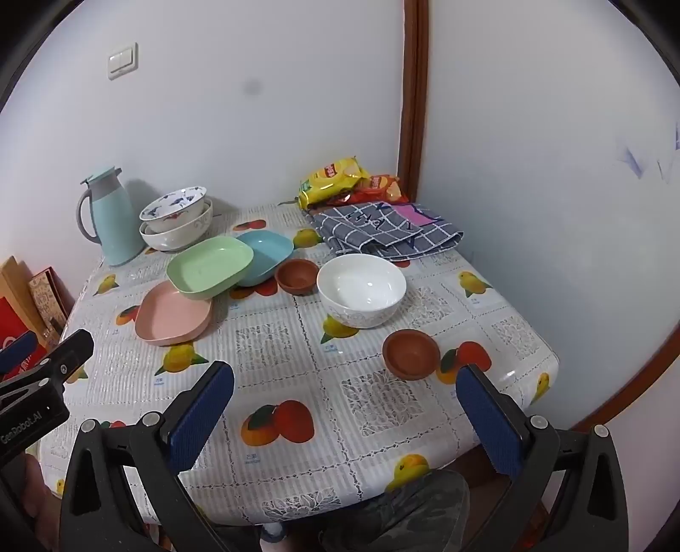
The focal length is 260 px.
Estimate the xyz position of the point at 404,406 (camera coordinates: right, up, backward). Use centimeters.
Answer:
(6.9, -13.6, -28.0)

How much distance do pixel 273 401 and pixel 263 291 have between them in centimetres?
19.8

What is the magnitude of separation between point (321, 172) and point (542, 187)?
523 mm

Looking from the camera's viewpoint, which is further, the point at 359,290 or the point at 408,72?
the point at 408,72

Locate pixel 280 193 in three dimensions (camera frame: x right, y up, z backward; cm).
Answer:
(-18.7, 27.7, -70.6)

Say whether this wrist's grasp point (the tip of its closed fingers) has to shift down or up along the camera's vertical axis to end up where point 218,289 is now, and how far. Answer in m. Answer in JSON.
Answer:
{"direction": "up", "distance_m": 0.036}

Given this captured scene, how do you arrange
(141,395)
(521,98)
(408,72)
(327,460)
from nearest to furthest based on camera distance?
1. (327,460)
2. (141,395)
3. (521,98)
4. (408,72)

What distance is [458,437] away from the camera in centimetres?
24.6

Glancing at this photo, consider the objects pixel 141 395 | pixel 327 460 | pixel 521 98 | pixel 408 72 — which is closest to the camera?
pixel 327 460

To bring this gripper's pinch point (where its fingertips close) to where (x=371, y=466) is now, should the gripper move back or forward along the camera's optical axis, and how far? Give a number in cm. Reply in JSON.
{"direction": "forward", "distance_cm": 9.7}

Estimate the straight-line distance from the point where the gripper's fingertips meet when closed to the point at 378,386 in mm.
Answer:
194

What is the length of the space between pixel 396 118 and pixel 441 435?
2.688ft

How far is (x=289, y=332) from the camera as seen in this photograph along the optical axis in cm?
36.2

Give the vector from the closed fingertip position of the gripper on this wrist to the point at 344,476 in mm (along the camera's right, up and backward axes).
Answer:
(-2, -154, -89)

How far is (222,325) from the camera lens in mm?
361

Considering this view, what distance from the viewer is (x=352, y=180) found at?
58.9 cm

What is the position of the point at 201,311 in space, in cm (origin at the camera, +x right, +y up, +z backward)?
(-22.5, -3.5, -36.6)

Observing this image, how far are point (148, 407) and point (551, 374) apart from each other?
0.592 m

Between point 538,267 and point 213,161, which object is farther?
point 213,161

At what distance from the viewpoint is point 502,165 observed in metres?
0.462

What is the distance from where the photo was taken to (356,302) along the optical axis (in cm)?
39.4

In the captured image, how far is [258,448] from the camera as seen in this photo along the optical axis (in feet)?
0.771

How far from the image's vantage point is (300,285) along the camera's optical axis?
42.9 cm

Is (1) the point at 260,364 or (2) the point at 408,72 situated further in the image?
(2) the point at 408,72

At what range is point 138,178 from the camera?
1.628 feet

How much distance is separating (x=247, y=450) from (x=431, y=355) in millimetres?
246

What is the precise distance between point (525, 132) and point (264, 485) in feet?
2.334
